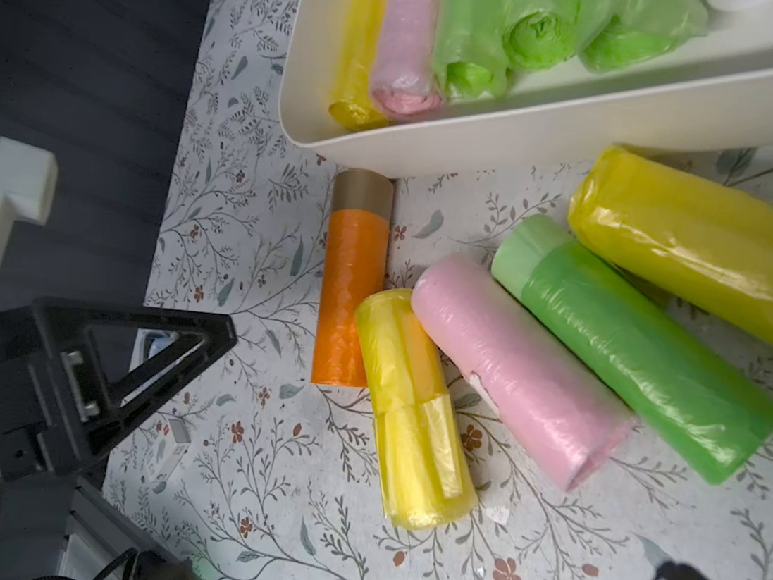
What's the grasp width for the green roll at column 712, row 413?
4.0 centimeters

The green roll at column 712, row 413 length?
14.3 centimeters

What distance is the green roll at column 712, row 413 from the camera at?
19.2 centimeters

